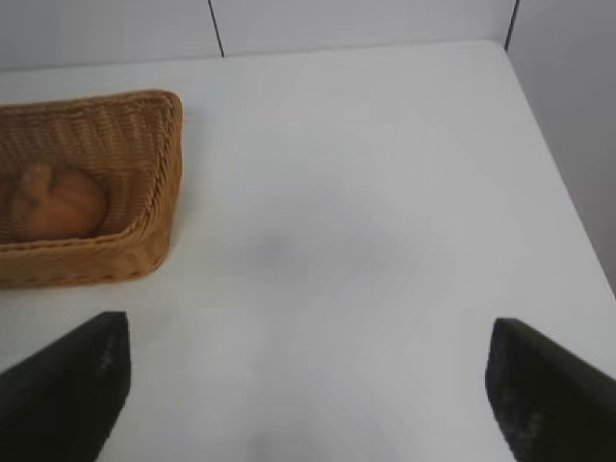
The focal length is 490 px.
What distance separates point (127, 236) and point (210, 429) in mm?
155

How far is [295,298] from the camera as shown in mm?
396

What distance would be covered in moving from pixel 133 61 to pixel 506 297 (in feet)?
1.754

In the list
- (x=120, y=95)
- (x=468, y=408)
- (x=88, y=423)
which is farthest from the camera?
(x=120, y=95)

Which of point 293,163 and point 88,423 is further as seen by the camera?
point 293,163

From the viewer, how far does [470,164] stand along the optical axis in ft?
1.573

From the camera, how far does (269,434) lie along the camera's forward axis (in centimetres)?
33.3

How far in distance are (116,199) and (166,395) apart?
0.207 meters

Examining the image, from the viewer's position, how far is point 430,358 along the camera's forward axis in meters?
0.360

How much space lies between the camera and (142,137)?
0.489 metres

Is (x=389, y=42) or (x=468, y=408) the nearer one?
(x=468, y=408)

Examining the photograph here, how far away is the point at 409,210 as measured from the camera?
447 mm

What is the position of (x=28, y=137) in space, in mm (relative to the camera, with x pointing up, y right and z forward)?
(90, -277, 481)

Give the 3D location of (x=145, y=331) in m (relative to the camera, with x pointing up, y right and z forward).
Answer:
(-0.080, -0.130, 0.386)

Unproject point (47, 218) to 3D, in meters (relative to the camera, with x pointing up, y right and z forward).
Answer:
(0.009, -0.229, 0.427)

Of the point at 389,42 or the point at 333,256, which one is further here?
the point at 389,42

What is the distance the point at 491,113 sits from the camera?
0.528 m

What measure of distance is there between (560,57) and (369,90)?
0.780 feet

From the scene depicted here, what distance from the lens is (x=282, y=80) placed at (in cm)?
58.1

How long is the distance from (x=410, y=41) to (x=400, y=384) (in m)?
0.441

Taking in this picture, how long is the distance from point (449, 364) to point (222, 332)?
0.171 metres

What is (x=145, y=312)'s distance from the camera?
39.6cm

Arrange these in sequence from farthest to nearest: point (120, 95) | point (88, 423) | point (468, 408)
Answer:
point (120, 95), point (468, 408), point (88, 423)
